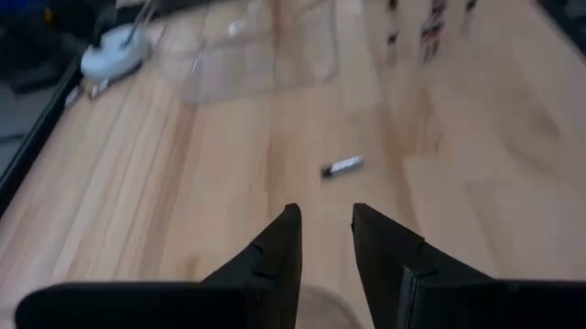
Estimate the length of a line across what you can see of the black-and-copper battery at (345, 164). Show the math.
Physical size ≈ 4.4 cm
Endpoints: (321, 173), (363, 159)
Size in the image = √((363 − 321)² + (173 − 159)²) = 44 px
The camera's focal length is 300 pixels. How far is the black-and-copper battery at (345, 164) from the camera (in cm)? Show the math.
Depth = focal length × physical size ÷ size in the image = 300 × 4.4 ÷ 44 = 30.0 cm
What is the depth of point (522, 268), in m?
0.22
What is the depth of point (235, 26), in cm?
51.3
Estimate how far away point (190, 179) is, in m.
0.35
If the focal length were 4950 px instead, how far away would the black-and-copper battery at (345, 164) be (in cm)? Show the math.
Depth = focal length × physical size ÷ size in the image = 4950 × 4.4 ÷ 44 = 495.0 cm
